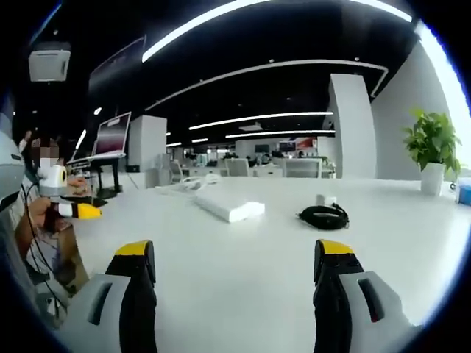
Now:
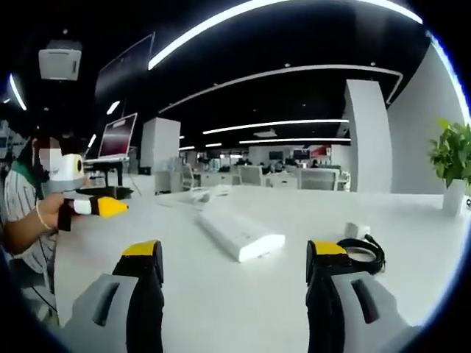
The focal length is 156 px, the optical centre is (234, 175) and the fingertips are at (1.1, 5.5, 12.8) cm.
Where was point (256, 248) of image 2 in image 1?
[243, 212]
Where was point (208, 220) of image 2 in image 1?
[202, 199]
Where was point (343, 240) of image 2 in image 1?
[312, 206]
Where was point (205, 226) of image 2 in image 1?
[200, 204]
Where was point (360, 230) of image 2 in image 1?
[327, 199]
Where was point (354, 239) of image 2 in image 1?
[322, 206]
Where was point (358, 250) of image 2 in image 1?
[327, 215]
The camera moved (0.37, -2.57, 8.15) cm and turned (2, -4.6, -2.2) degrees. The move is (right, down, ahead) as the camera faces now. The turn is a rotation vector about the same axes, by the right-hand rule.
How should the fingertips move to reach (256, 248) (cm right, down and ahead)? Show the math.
In image 1: (243, 212)
Lens distortion: too large to triangulate
Depth ≈ 22.1 cm
Right of the camera ≈ 3.5 cm
Down from the camera ≈ 11.3 cm
Offset = (right, down, depth) − fingertips = (3.5, 11.3, 22.1) − (1.1, 5.5, 12.8) = (2.4, 5.8, 9.3) cm
Is that point where the fingertips would close? no
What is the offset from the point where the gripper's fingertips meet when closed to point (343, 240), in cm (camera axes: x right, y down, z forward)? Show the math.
In image 1: (312, 206)
Lens distortion: too large to triangulate
Depth ≈ 19.8 cm
Right of the camera ≈ 18.3 cm
Down from the camera ≈ 10.8 cm
Offset = (right, down, depth) − fingertips = (18.3, 10.8, 19.8) − (1.1, 5.5, 12.8) = (17.2, 5.3, 7.0) cm
Is that point where the fingertips would close? no
